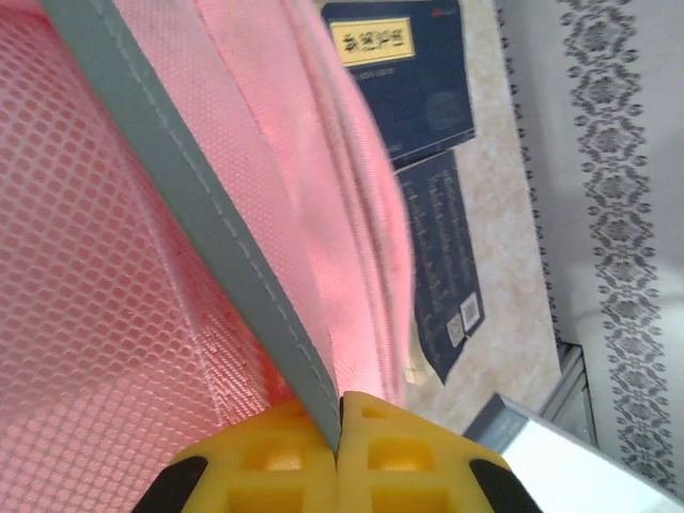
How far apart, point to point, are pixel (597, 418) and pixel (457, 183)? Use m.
I'd say 0.543 m.
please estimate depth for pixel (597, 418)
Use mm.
About 692 mm.
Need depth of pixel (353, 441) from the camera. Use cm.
Roughly 6.7 cm.
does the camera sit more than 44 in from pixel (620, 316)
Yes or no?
No
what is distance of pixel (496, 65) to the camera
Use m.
0.468 m from the camera.
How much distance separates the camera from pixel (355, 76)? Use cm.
Its depth is about 31.9 cm.
